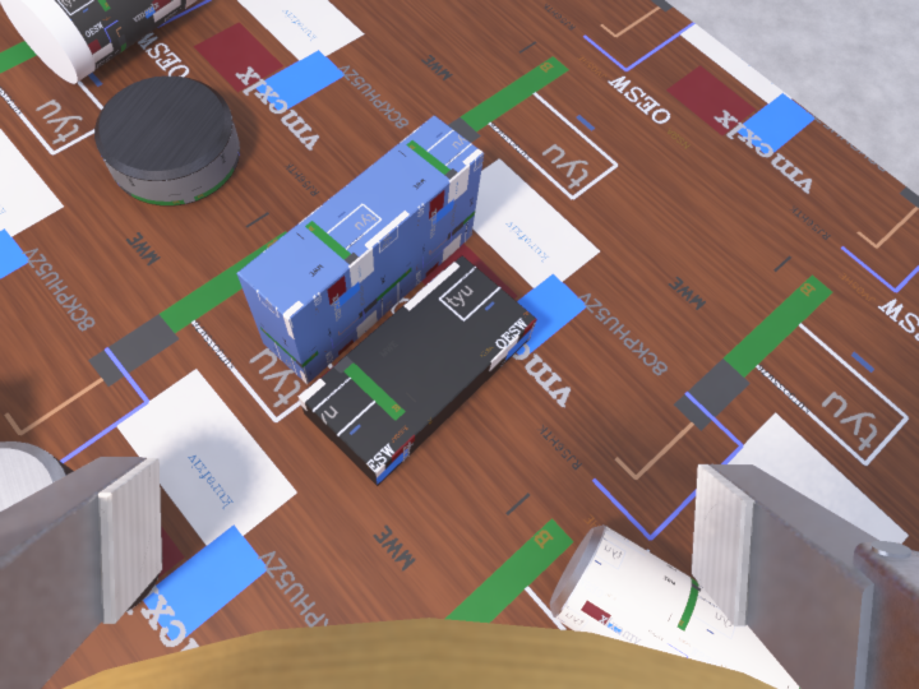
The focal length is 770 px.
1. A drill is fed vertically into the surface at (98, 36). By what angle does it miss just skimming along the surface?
approximately 10 degrees
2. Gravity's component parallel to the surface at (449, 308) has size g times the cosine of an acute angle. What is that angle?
approximately 90 degrees
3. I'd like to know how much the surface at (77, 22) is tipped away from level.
approximately 56 degrees
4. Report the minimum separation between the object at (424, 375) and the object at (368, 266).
approximately 12 millimeters
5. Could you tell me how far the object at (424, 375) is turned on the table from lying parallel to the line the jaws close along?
approximately 47 degrees
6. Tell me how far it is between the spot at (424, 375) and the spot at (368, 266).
approximately 70 millimeters
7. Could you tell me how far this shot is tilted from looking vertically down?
approximately 25 degrees
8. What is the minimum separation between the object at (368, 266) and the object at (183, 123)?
approximately 103 millimeters
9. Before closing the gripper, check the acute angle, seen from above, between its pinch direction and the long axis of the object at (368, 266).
approximately 48 degrees
